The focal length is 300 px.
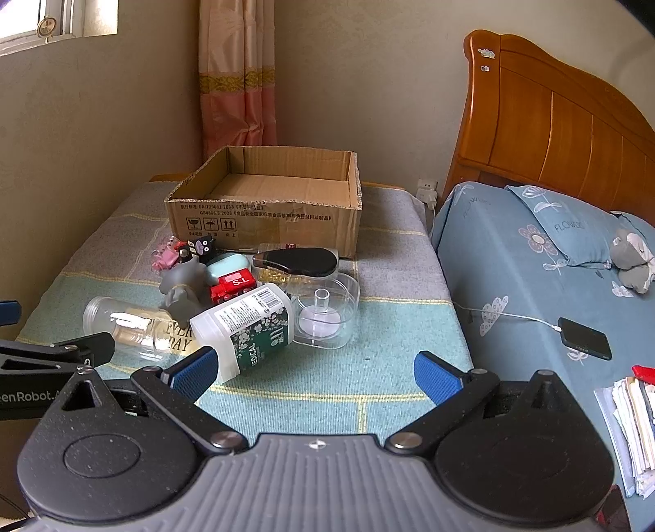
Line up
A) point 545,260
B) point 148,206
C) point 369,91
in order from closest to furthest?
point 148,206
point 545,260
point 369,91

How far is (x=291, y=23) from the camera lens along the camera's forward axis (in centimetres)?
81.8

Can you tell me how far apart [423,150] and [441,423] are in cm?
125.2

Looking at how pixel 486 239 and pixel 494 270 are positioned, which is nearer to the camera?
pixel 494 270

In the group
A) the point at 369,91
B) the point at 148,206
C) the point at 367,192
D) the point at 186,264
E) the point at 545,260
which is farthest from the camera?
the point at 369,91

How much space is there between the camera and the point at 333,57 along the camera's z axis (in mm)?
902

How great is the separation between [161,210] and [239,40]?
0.544m

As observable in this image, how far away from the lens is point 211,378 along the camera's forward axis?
0.117 metres

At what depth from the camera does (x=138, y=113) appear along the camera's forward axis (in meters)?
0.530

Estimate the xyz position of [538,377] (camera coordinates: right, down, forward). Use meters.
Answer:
(0.070, 0.031, 0.074)

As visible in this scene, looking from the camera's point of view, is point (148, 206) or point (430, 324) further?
point (148, 206)

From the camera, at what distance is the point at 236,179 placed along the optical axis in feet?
1.753

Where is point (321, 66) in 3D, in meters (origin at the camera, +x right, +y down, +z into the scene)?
(0.017, -0.791, 0.929)

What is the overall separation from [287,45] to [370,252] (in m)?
0.969

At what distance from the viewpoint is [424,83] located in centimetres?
92.5

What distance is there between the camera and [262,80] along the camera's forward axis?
0.773 m

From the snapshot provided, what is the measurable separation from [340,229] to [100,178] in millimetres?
491

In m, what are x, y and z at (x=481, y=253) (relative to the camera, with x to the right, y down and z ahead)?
(0.453, -0.074, 0.749)

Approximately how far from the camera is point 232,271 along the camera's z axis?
334 mm

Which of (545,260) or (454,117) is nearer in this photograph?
(545,260)

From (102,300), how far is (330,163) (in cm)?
44.6

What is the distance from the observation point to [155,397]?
69mm

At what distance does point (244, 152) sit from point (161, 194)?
0.178 meters
